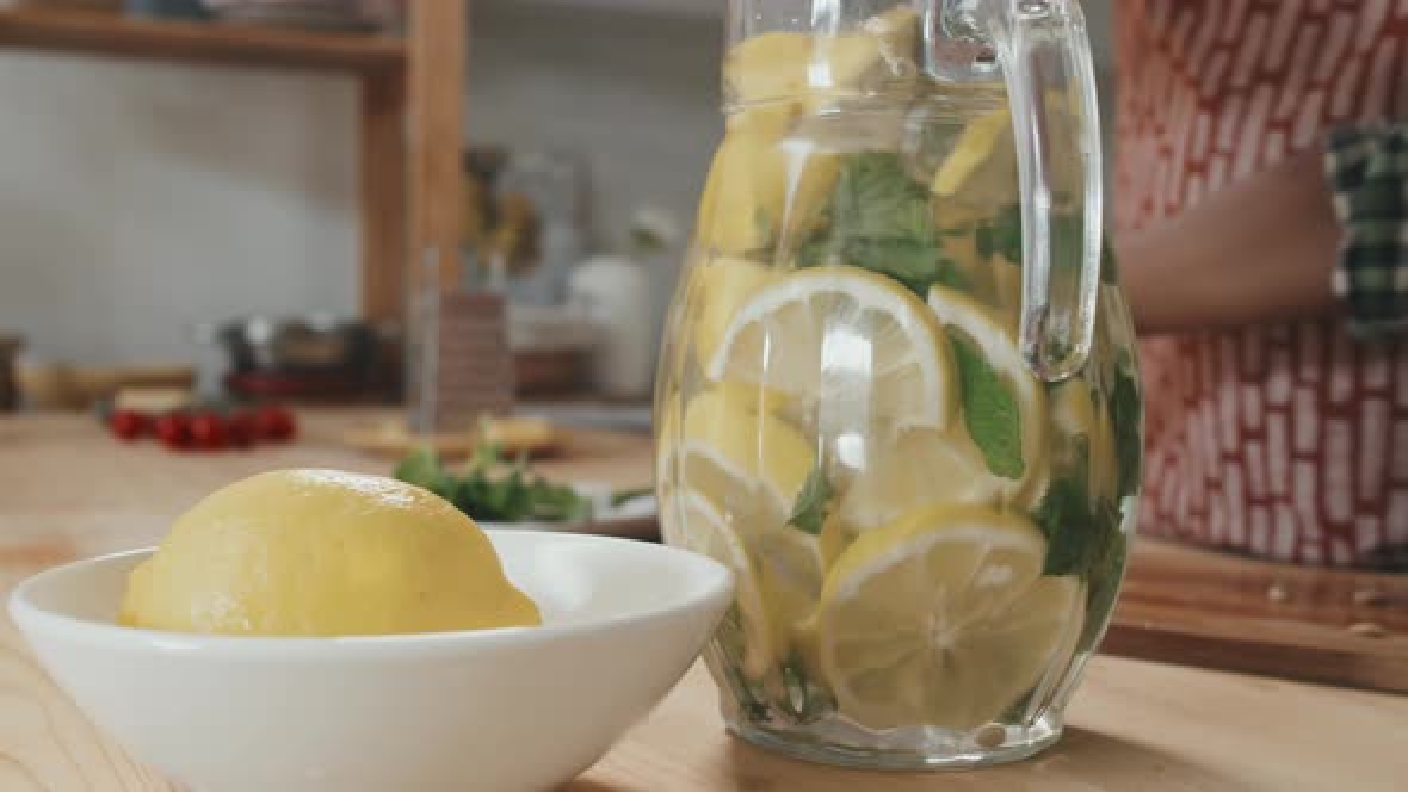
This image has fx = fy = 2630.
Q: Estimate the lemon slice at <941, 619>'s real width, not how big it looks in the image. Reply in plain English.
A: Looks like 2.4 inches.
Q: The mint leaf at <879, 225> is how far from the camera? Reply in plain English.
A: About 23.5 inches from the camera.
Q: Looking at the mint leaf at <879, 225>, how wide is it? Reply in plain English.
A: 1.3 inches or so.
Q: Range to the lemon slice at <941, 619>? Reply in plain English.
A: Roughly 23.4 inches from the viewpoint.
Q: Depth-wise, the whole lemon or the white canister: which comes first? Reply in plain English.
A: I'd say the whole lemon.
